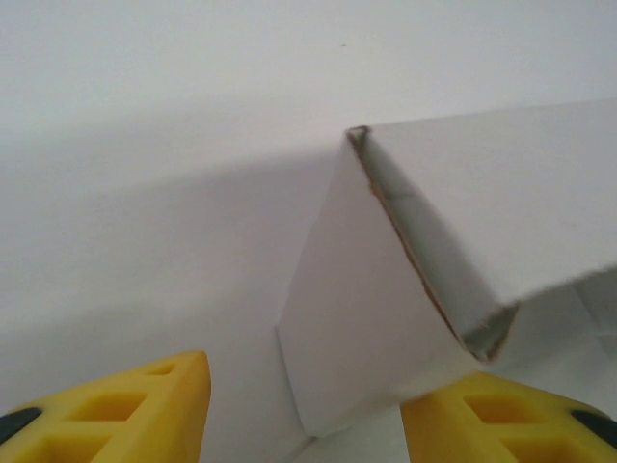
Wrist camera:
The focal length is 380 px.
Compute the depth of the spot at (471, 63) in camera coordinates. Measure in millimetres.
249 mm
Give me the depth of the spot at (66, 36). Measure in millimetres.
180 mm
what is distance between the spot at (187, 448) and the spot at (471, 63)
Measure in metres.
0.268 m
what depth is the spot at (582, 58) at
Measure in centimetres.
28.6 cm
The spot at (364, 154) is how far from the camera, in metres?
0.064 m
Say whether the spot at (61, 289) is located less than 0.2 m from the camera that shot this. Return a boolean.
True
